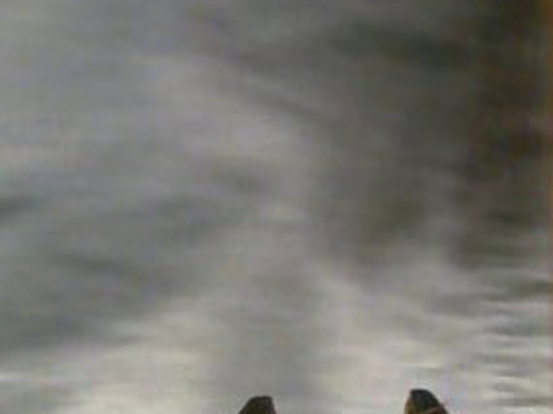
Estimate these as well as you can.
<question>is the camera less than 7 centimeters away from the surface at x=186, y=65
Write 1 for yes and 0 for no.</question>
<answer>0</answer>
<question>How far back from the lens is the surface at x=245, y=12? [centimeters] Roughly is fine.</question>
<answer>12 centimeters</answer>
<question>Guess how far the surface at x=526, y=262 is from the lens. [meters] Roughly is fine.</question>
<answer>0.12 meters</answer>
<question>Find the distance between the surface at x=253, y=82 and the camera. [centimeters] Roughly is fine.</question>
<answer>12 centimeters</answer>
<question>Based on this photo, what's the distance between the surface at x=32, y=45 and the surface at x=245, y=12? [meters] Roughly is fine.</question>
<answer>0.05 meters</answer>
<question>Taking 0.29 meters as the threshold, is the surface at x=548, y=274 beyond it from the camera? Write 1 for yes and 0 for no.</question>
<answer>0</answer>
